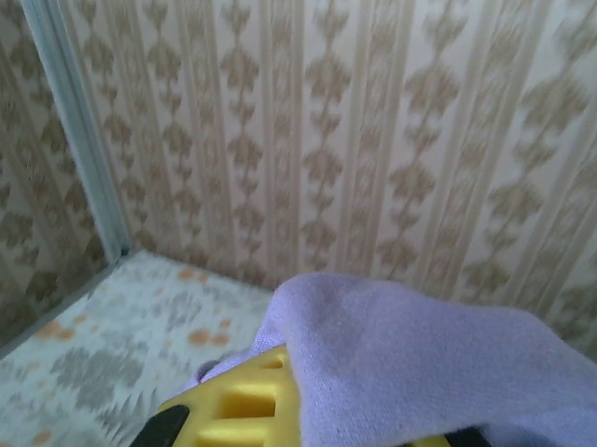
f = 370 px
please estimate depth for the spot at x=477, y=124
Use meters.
around 0.471m
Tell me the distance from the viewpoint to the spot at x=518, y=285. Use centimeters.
around 56.3cm
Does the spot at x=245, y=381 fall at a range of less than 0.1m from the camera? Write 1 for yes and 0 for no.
1
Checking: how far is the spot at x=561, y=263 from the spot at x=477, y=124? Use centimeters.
around 24.3cm
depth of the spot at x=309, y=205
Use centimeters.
around 63.6cm
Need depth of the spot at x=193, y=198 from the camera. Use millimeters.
around 734mm
